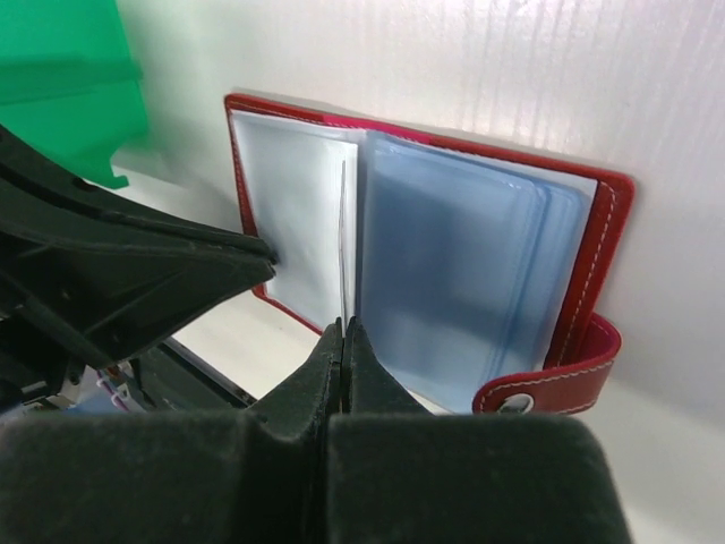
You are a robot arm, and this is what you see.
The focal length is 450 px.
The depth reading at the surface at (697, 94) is 96 mm.
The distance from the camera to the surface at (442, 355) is 171 mm.
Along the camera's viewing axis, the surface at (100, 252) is 164 mm out.
